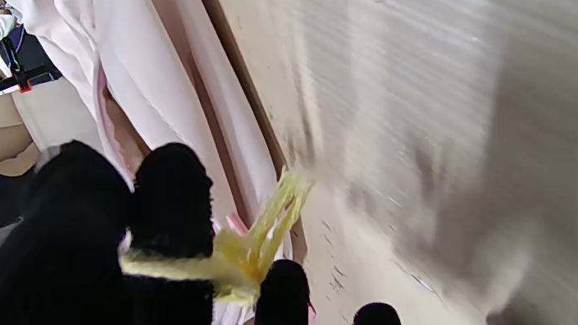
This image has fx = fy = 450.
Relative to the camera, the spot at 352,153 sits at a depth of 7 in.
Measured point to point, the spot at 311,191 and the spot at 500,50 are 6 in apart.
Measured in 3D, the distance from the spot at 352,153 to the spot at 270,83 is 2 in.
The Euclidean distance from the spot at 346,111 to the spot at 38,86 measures 37 in.
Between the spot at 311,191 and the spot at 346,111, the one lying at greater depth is the spot at 311,191.
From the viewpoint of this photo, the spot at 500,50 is 4 in away.
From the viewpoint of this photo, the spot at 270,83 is 8 in away.
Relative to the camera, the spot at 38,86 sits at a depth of 36 in.
